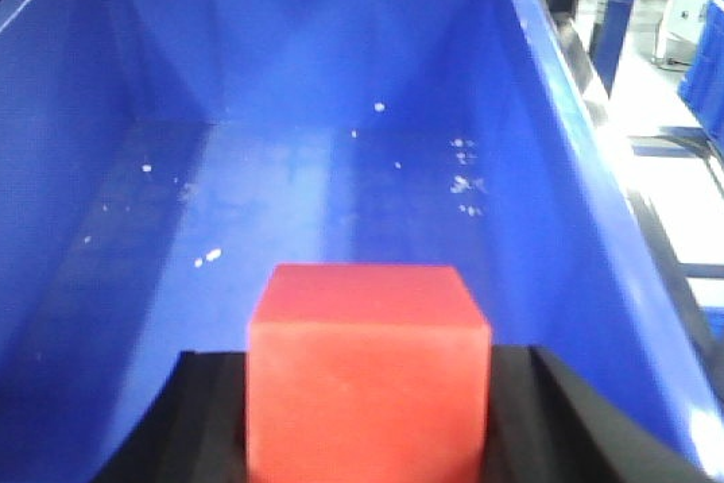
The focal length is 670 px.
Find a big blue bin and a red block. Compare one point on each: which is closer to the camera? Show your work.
Big blue bin: at (178, 115), depth: about 62.7 cm
Red block: at (367, 363), depth: about 9.3 cm
Depths: 9.3 < 62.7
Answer: red block
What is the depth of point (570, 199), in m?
0.325
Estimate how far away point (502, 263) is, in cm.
47.4
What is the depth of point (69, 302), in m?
0.458
